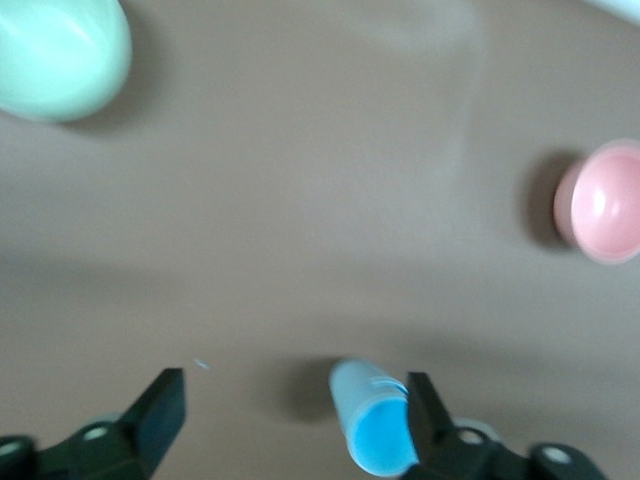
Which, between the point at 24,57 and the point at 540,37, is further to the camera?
the point at 540,37

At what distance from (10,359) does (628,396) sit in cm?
75.9

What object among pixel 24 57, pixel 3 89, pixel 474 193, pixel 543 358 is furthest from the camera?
pixel 543 358

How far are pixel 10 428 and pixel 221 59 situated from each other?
411 mm

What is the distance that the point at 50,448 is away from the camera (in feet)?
0.353

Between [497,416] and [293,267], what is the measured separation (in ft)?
1.100

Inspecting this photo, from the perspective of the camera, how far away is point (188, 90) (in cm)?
38.4

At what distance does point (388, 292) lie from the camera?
45.6 cm

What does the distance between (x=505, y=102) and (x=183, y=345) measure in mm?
449

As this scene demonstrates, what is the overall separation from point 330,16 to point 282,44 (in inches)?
2.34

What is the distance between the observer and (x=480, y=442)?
10.3 cm

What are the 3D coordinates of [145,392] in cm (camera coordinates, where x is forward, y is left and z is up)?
(13.0, 5.8, -5.0)

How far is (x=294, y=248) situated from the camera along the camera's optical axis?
426 mm

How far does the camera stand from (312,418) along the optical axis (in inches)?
17.82

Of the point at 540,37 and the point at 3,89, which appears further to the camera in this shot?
the point at 540,37

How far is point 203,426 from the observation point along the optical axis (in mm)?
425

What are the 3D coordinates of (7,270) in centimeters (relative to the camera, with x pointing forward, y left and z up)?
(36.7, 28.8, -2.9)

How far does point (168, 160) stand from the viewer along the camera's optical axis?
0.387 metres

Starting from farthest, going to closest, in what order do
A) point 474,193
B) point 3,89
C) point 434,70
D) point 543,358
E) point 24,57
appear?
1. point 543,358
2. point 474,193
3. point 434,70
4. point 24,57
5. point 3,89

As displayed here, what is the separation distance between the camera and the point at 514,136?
47.1 centimetres

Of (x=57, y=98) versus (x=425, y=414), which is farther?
(x=57, y=98)

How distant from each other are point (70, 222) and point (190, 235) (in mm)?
109

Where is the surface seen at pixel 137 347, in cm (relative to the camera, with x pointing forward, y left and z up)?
(40.1, 18.4, -10.8)
